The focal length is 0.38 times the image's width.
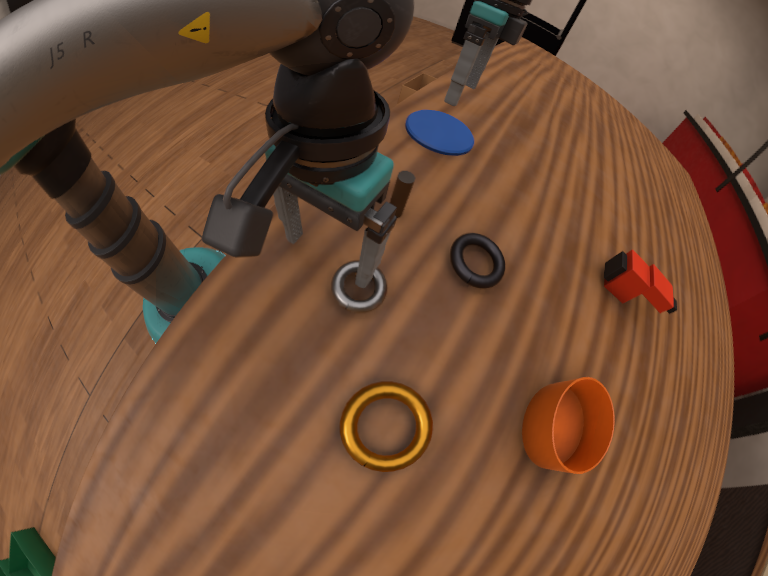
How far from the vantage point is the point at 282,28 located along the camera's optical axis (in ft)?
0.210

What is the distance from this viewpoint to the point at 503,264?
33.7 centimetres

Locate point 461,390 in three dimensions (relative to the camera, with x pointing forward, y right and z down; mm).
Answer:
(285, 81, 108)

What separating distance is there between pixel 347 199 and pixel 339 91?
7.3 cm

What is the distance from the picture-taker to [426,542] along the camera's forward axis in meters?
0.214

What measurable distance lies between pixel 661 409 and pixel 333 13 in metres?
0.648

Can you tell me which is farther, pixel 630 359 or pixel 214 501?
pixel 630 359

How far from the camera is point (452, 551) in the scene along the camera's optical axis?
0.692 ft

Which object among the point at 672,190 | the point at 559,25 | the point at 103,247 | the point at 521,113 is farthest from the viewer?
the point at 559,25

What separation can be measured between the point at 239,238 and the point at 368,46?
0.093m

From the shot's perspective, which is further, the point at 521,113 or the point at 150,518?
the point at 521,113

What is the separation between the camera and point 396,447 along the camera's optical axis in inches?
9.93

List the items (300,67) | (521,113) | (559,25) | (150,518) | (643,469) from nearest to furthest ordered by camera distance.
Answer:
(300,67), (150,518), (643,469), (521,113), (559,25)

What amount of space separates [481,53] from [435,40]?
3.736 m

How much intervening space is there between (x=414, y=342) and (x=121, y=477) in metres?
0.376

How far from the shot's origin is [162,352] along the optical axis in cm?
24.3

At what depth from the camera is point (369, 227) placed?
0.194m

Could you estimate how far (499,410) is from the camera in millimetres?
282

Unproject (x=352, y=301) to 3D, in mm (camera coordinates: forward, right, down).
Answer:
(289, -32, 14)

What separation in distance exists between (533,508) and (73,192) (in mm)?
770

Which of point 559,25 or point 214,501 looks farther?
point 559,25

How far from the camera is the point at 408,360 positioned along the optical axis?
0.289m

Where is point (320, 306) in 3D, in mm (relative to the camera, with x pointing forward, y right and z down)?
(295, -66, 19)
